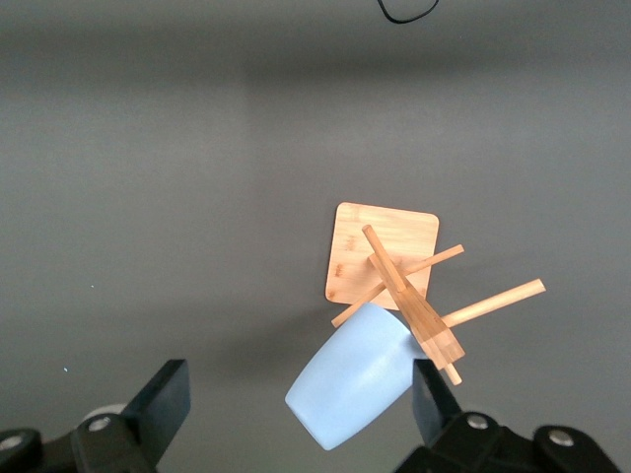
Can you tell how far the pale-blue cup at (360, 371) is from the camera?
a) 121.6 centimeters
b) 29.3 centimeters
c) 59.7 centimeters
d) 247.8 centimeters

b

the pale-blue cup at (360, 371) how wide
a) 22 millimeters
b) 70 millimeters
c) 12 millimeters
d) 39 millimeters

b

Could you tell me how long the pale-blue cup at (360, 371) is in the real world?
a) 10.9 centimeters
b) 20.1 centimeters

a

